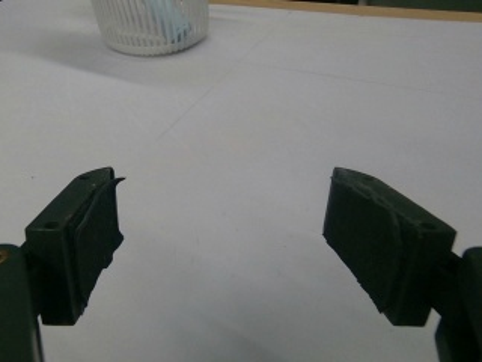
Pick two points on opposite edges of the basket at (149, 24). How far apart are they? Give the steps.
Physical size ≈ 11.7 cm
Opposite edges: (98, 28), (208, 28)
Apparent size = 208 - 98 = 110 px
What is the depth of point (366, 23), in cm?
35.4
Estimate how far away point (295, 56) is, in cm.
31.2
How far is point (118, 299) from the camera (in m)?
0.15
